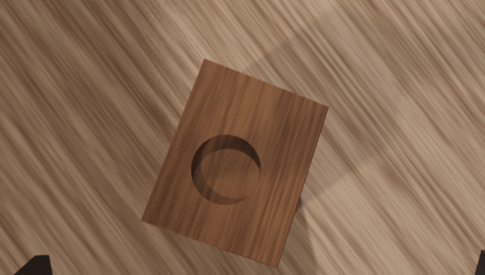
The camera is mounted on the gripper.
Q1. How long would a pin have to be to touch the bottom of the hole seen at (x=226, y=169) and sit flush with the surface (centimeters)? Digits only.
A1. 0.3

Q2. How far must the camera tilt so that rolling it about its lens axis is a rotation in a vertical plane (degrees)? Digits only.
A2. 79

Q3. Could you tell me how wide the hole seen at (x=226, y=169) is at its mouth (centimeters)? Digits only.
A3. 2.5

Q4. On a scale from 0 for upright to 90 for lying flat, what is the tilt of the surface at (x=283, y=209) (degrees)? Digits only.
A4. 90

